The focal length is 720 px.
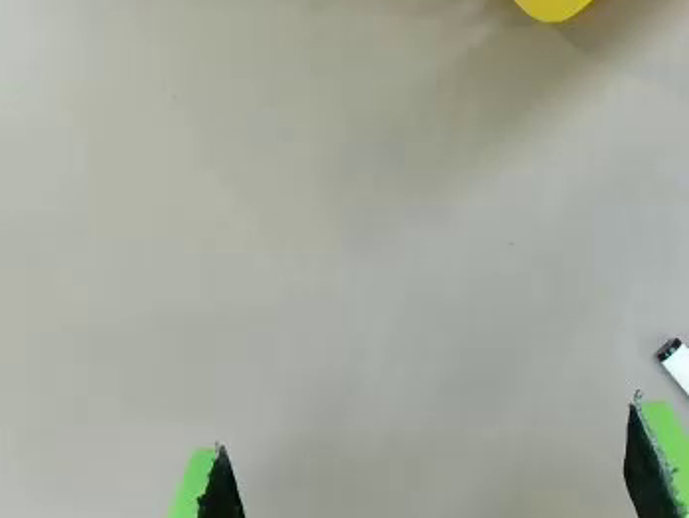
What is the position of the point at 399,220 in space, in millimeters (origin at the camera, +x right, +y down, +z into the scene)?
(19, -13, 252)

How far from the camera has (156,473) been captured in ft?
0.88

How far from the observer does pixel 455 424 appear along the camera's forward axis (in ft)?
0.79

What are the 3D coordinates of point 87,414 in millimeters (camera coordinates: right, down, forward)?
(-105, 64, 277)

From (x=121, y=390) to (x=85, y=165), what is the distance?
0.09 meters

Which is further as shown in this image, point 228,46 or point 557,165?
point 228,46

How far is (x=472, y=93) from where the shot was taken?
0.816 ft

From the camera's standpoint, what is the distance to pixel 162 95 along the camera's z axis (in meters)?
0.28

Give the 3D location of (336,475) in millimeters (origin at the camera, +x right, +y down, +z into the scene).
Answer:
(-3, 78, 250)

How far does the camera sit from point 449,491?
0.24 metres

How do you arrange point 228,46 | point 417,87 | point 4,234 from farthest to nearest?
point 4,234, point 228,46, point 417,87

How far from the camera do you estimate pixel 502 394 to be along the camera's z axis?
0.24 m

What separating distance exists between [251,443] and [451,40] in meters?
0.17

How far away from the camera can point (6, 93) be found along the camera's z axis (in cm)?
30.1

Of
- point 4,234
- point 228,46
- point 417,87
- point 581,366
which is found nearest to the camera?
point 581,366

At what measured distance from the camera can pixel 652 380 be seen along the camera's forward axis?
225 millimetres

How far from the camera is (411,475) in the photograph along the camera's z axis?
243 mm

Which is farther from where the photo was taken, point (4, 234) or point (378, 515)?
point (4, 234)

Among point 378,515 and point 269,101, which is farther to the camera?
point 269,101

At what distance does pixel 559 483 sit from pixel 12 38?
0.990 ft

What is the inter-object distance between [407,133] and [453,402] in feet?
0.32

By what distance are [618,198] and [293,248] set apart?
117 millimetres

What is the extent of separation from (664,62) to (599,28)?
0.03 metres
